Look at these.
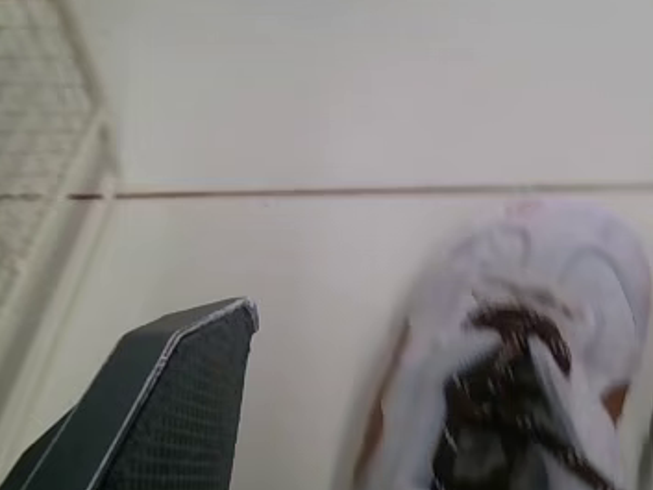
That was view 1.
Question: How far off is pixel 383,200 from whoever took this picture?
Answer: 30 cm.

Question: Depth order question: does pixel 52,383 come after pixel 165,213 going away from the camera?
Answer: No.

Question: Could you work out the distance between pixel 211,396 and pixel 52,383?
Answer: 18 cm.

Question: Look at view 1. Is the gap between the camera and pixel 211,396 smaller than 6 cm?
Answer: No.

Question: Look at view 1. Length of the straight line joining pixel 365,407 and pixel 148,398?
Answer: 16 cm.

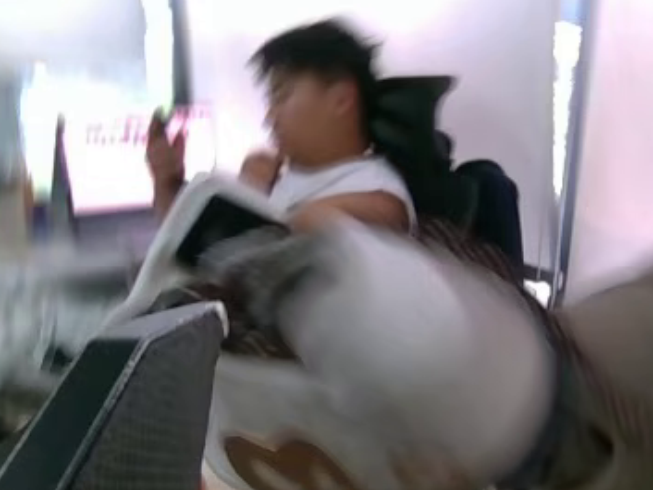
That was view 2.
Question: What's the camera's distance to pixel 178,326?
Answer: 9 cm.

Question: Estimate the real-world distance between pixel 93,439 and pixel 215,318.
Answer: 4 cm.

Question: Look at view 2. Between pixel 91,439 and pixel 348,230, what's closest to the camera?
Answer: Pixel 91,439.

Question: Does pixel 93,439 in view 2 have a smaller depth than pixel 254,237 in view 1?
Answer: Yes.

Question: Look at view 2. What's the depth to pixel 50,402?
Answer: 7 cm.

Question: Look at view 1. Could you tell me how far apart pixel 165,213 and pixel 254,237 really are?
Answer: 4 cm.

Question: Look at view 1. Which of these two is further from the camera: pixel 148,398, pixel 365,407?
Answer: Pixel 365,407.

